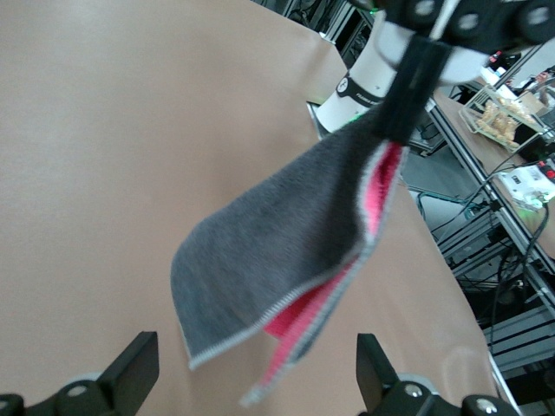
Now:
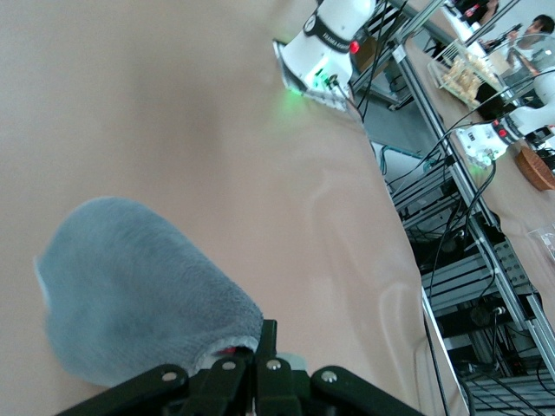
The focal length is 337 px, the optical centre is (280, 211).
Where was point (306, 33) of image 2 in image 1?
[339, 94]
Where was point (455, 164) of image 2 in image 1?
[502, 209]
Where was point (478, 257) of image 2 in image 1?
[543, 310]
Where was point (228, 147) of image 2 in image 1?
hidden
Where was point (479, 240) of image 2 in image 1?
[541, 291]
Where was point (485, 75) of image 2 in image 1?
[521, 117]
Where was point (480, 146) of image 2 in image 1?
[528, 188]
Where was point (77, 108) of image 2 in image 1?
[130, 182]
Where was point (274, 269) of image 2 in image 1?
[326, 337]
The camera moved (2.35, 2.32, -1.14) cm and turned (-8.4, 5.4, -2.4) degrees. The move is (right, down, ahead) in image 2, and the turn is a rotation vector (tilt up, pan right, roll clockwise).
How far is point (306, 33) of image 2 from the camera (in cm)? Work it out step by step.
Match in image 1: (339, 94)
Lens distortion: small
Without the rotation = (339, 94) rotated by (8.4, -5.4, 2.4) degrees = (316, 39)
Parallax in x = 316 - 306 = 10 px
Pixels from centre = 316 - 280 = 36 px
Depth = (focal length * move right - pixels from centre * move ahead) / parallax = (337 * 2.35 - 36 * (-1.14)) / 10 = (791.95 - (-41.04)) / 10 = 832.99 / 10 = 83.3 cm
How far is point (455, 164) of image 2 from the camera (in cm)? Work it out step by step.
Match in image 1: (502, 209)
Lens distortion: small
Without the rotation = (502, 209) rotated by (8.4, -5.4, 2.4) degrees = (462, 169)
Parallax in x = 462 - 455 = 7 px, too small to triangulate
Depth: about 138.6 cm
